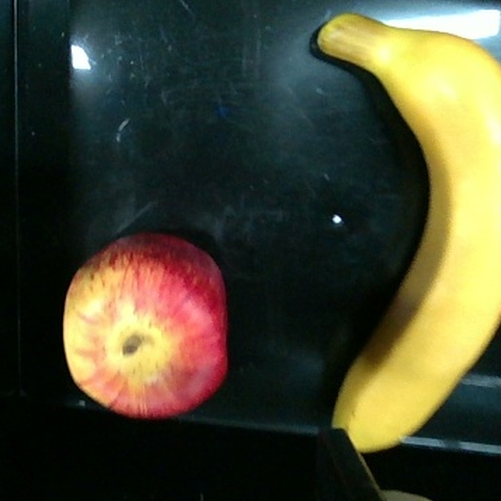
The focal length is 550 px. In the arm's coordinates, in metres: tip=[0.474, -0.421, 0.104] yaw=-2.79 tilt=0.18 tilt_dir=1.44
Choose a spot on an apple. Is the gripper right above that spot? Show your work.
Apple: pixel (145, 326)
Where the gripper would land: (172, 390)
Error right in the image ≈ -0.009 m
Error up in the image ≈ 0.026 m
Image right, in the arm's axes = (cos(yaw), sin(yaw)) = (cos(-2.79), sin(-2.79)) = (-0.939, -0.344)
Image up, in the arm's axes = (-sin(yaw), cos(yaw)) = (0.344, -0.939)
Move = error right × image right + error up × image up = -0.009 × (-0.939, -0.344) + 0.026 × (0.344, -0.939) = (0.017, -0.021) m
New position = tip + move = (0.474, -0.421) + (0.017, -0.021) = (0.491, -0.442) m
Length of the move = √(0.017² + (-0.021)²) = 0.027 m
Lined up (within 0.02 m)? 0.027 ≥ 0.02, so no
